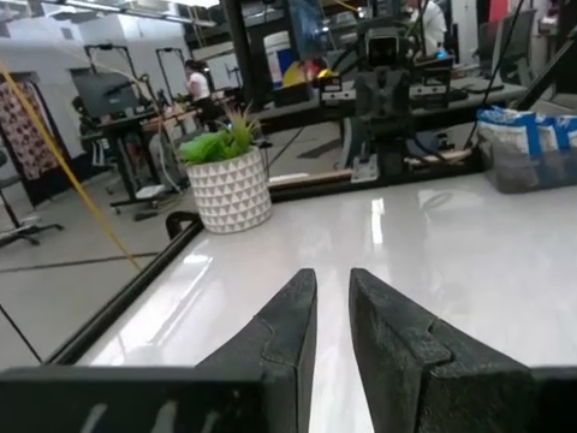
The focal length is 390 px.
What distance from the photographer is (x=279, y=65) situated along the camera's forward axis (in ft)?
4.288

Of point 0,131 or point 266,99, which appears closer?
point 266,99

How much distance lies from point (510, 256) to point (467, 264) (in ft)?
0.155

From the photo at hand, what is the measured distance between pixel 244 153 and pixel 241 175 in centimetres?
4.7

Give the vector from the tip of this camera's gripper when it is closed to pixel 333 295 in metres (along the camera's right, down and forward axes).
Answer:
(0.036, 0.068, 0.325)

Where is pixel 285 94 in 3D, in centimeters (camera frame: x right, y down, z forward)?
(-0.8, -37.0, 118.4)

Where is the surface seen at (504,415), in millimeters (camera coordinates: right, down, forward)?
(23, 21, 39)

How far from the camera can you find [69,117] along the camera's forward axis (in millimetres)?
5327

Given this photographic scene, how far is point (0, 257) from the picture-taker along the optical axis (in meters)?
3.996

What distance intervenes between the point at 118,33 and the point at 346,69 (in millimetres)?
5795

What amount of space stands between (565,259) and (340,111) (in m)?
0.347

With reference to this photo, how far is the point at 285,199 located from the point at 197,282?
304 millimetres

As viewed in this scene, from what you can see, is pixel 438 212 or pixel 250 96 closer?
pixel 438 212

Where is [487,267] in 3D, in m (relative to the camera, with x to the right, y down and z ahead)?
(0.215, 0.055, 0.410)

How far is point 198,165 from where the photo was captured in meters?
0.656

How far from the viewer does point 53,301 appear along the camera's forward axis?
9.049 feet

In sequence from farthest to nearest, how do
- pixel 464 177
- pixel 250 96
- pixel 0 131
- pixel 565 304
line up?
pixel 0 131 → pixel 250 96 → pixel 464 177 → pixel 565 304

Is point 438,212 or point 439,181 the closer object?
point 438,212

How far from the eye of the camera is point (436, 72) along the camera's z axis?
20.87 inches

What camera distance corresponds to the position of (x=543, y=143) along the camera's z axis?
53.3 centimetres

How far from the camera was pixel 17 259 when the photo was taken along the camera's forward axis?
383.4 cm

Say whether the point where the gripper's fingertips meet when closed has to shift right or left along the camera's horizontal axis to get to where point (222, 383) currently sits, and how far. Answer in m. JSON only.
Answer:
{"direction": "left", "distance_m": 0.020}

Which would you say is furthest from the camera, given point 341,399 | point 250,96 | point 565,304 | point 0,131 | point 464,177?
point 0,131

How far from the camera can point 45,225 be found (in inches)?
178.56

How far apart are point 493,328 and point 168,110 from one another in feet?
17.324

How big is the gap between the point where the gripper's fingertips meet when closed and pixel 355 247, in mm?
430

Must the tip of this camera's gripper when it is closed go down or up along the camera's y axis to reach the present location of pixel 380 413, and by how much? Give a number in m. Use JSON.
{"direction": "down", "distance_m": 0.022}
